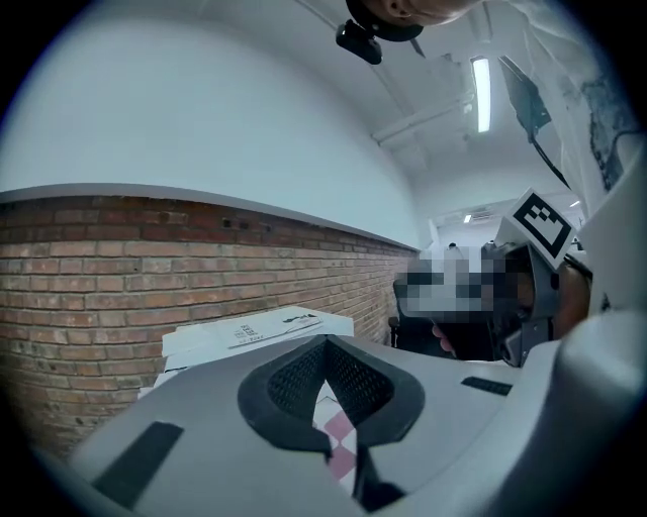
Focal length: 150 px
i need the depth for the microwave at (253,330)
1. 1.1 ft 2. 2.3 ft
1
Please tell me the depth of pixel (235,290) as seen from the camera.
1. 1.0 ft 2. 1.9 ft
2
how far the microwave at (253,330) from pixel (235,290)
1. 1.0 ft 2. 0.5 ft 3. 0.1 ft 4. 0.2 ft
1
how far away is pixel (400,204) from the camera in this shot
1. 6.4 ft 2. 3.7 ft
1
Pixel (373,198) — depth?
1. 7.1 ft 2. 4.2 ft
2
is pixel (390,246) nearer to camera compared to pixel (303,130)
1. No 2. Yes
1
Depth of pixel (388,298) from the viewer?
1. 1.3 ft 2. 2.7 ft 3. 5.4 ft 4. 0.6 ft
3
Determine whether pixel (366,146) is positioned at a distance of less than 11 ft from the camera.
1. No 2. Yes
2
